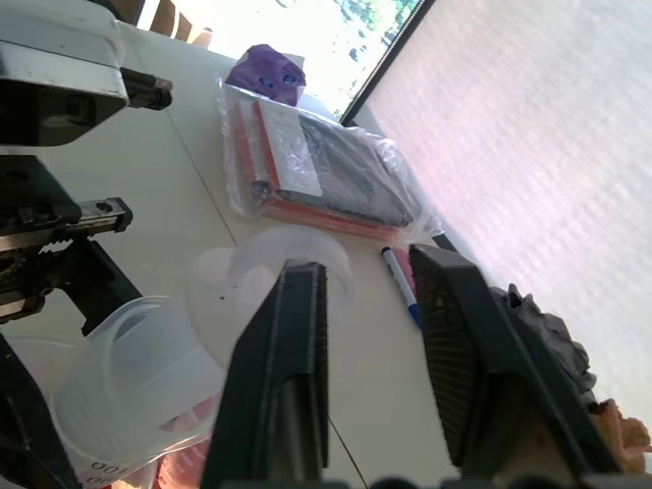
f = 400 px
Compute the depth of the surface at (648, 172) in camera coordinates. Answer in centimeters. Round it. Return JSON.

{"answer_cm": 65}

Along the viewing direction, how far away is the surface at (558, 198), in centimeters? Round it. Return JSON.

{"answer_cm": 74}

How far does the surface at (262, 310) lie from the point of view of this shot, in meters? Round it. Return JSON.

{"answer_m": 0.07}

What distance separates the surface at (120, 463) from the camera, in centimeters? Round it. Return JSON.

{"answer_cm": 15}

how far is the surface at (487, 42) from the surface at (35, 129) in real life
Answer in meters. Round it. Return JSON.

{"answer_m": 0.94}

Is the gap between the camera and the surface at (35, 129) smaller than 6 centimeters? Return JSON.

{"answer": false}

